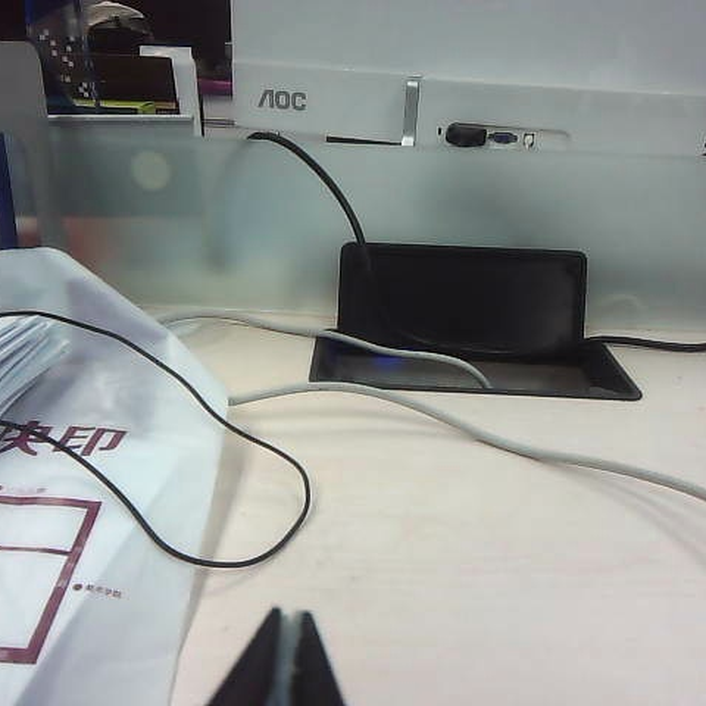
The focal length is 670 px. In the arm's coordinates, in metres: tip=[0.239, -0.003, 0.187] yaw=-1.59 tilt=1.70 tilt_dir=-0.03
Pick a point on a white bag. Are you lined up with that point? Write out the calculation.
White bag: pixel (34, 484)
Spot straight below the gripper: below the picture
Gap right in the picture ≈ -0.157 m
Gap up in the picture ≈ 0.225 m
Picture right, in the arm's axes = (cos(yaw), sin(yaw)) = (cos(-1.59), sin(-1.59)) = (-0.019, -1.000)
Picture up, in the arm's axes = (-sin(yaw), cos(yaw)) = (1.000, -0.019)
Move = gap right × picture right + gap up × picture up = -0.157 × (-0.019, -1.000) + 0.225 × (1.000, -0.019) = (0.228, 0.153) m
Goal = tip + move = (0.239, -0.003) + (0.228, 0.153) = (0.467, 0.150) m
Distance to move = √(0.228² + 0.153²) = 0.275 m
Lined up (within 0.02 m)? 0.275 ≥ 0.02, so no
